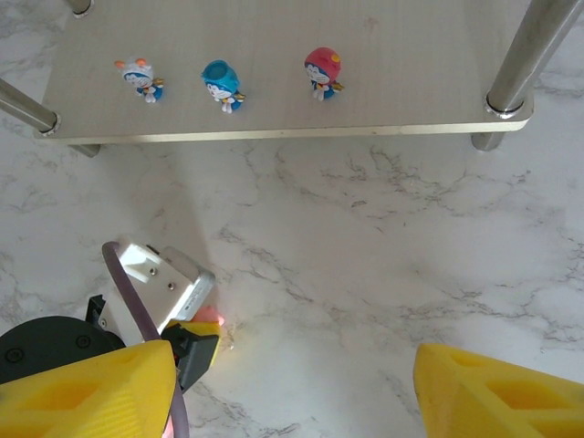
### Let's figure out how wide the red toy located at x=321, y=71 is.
About 2.8 cm across.

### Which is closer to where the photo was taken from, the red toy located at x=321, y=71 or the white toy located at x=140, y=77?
The red toy sits closer.

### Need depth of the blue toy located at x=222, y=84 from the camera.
30.8 cm or so.

